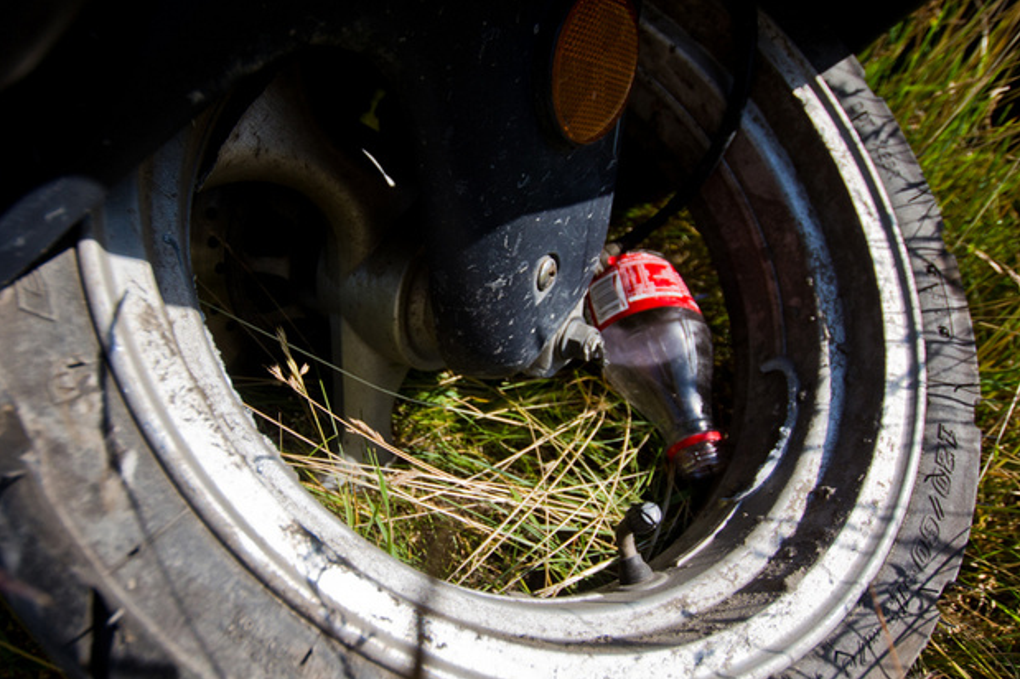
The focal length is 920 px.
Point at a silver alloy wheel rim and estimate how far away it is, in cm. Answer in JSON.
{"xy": [575, 628], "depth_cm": 35.1}
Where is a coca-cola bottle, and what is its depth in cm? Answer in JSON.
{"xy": [659, 356], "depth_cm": 51.9}
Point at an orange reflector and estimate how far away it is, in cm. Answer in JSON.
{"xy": [594, 63], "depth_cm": 37.2}
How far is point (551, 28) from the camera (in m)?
0.351
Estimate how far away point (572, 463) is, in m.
0.512
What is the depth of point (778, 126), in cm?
47.3
